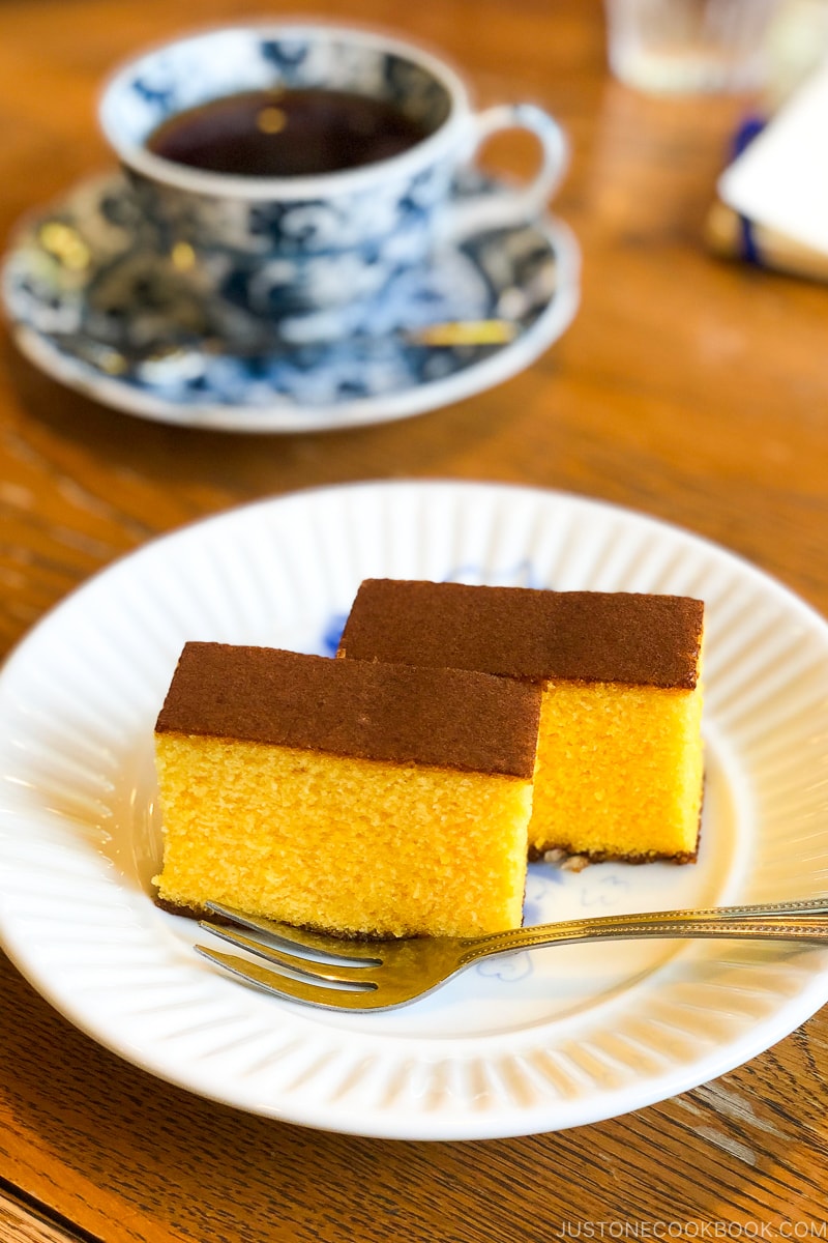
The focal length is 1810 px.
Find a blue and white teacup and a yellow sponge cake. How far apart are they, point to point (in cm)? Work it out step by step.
Blue and white teacup: at (316, 212), depth ~ 42.1 cm
Yellow sponge cake: at (346, 791), depth ~ 31.3 cm
Offset across the image ~ 12.5 cm
Depth offset = 42.1 - 31.3 = 10.8 cm
Total distance = sqrt(offset across the image**2 + depth offset**2) = sqrt(12.5**2 + 10.8**2) = 16.5 cm
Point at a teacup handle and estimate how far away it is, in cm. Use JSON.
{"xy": [519, 195], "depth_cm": 47.0}
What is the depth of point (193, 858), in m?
0.322
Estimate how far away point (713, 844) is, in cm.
33.4
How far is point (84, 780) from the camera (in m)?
0.340
